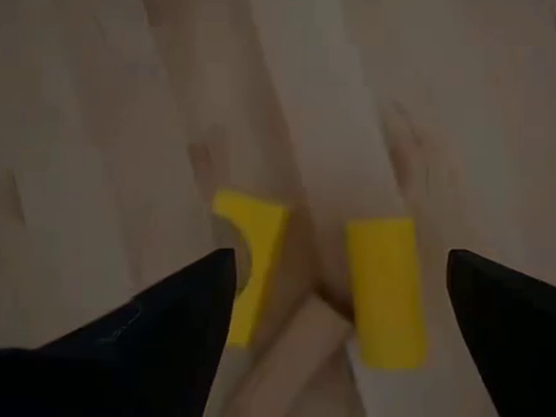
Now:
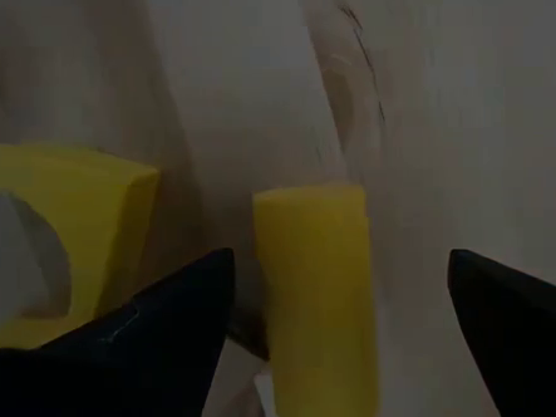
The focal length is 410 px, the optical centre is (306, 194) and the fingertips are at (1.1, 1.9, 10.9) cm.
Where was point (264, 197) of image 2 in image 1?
[352, 225]
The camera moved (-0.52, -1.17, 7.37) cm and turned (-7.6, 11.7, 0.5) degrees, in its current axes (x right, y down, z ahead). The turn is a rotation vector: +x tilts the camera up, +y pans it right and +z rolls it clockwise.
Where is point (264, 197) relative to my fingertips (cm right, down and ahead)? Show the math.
Match in image 1: (352, 225)
Lens distortion: small
With the camera's turn undone = (352, 225) rotated by (7.6, -11.7, -0.5) degrees = (268, 170)
Shift in y = 170 - 197 = -27 px
Pixels from centre = 170 - 194 = -24 px
Depth = (focal length · move down - pixels from centre · move ahead) / shift = (410 · (-1.17) - (-24) · 7.37) / (-27) = (-479.7 - (-176.88)) / (-27) = -302.82 / (-27) = 11.2 cm
Right of the camera = (x - centre x) · depth / focal length = (264 - 306) · 11.2 / 410 = -1.1 cm
Down from the camera = (y - centre y) · depth / focal length = (197 - 194) · 11.2 / 410 = 0.1 cm
Offset = (right, down, depth) - fingertips = (-1.1, 0.1, 11.2) - (1.1, 1.9, 10.9) = (-2.2, -1.8, 0.3) cm
Is that point where the fingertips would close? maybe
